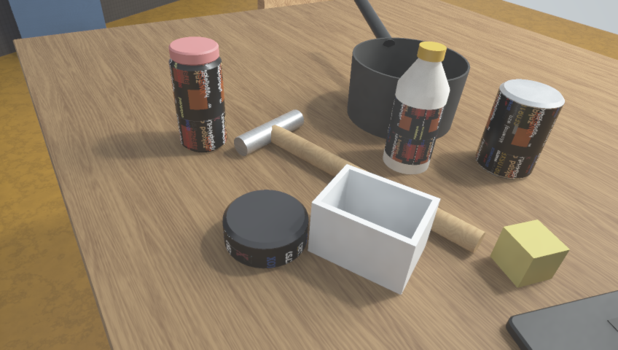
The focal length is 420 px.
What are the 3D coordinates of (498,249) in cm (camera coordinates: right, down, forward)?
(19.0, 7.5, 42.0)

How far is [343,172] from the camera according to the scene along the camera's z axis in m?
0.426

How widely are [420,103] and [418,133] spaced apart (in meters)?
0.041

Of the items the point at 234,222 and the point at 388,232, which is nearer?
the point at 388,232

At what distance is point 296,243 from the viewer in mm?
397

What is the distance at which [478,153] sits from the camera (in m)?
0.562

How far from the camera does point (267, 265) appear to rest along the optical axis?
1.298 ft

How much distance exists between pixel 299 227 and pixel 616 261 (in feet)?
1.103

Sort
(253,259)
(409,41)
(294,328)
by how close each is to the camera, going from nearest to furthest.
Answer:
(294,328) < (253,259) < (409,41)

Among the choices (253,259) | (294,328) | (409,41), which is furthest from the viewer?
(409,41)

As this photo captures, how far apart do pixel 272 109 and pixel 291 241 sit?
318 mm

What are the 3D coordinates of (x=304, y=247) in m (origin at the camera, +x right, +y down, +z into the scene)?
(-0.005, 0.073, 0.419)

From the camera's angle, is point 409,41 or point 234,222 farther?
point 409,41

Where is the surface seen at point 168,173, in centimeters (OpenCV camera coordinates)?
(-17.2, -0.2, 51.4)

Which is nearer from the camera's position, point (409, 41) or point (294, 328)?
point (294, 328)

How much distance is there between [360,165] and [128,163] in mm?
295

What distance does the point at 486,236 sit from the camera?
0.456 m

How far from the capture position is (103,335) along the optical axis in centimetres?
126.5

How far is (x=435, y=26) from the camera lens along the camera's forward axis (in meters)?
1.057

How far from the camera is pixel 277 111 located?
0.656 meters

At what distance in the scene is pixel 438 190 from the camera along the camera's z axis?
0.516 metres

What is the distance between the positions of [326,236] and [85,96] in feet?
1.592

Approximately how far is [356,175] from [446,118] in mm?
239
